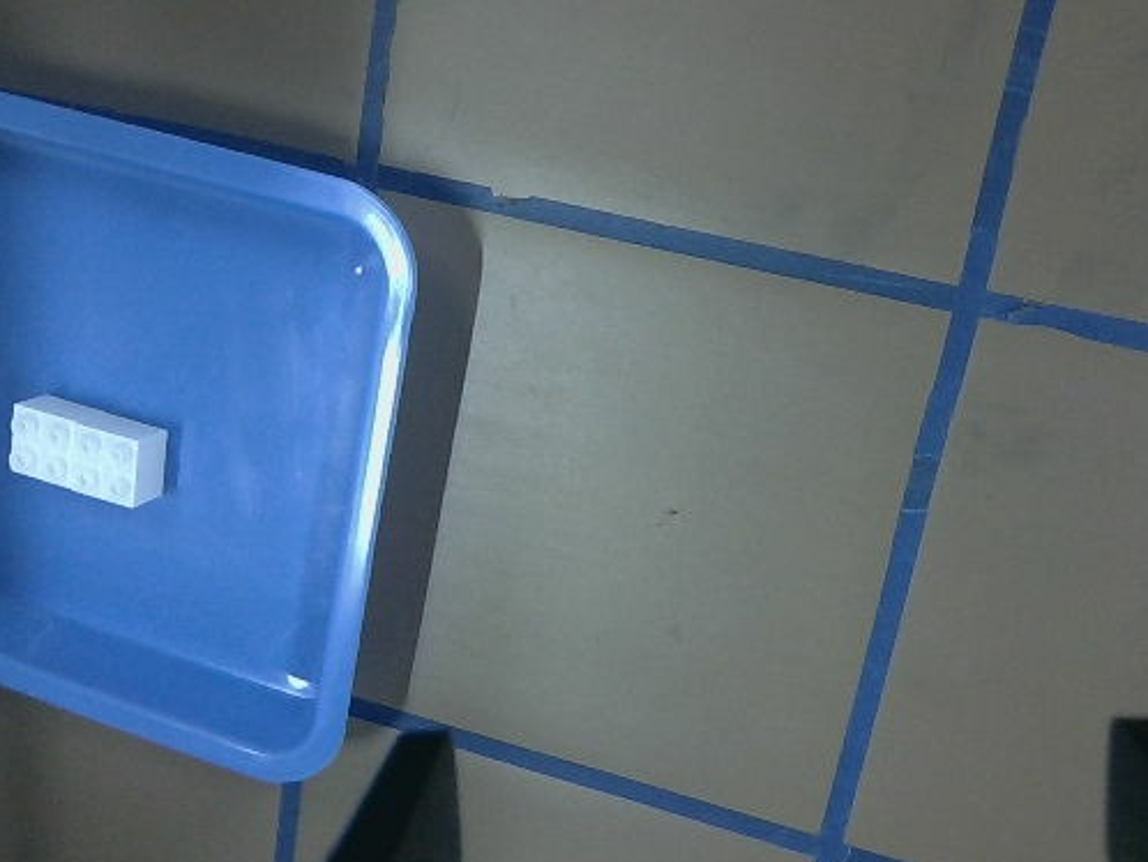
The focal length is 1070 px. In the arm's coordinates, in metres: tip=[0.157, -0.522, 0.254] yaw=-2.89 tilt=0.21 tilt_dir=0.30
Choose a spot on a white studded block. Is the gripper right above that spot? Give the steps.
White studded block: pixel (79, 448)
Where the gripper would land: (872, 426)
Offset right in the image ≈ -0.341 m
Offset up in the image ≈ -0.009 m
Image right, in the arm's axes = (cos(yaw), sin(yaw)) = (cos(-2.89), sin(-2.89)) = (-0.969, -0.249)
Image up, in the arm's axes = (-sin(yaw), cos(yaw)) = (0.249, -0.969)
Move = offset right * image right + offset up * image up = -0.341 * (-0.969, -0.249) + (-0.009) * (0.249, -0.969) = (0.328, 0.094) m
Target = tip + move = (0.157, -0.522) + (0.328, 0.094) = (0.485, -0.428) m
Distance to move = sqrt(0.328^2 + 0.094^2) = 0.341 m
Lined up (within 0.02 m)? 0.341 >= 0.02, so no
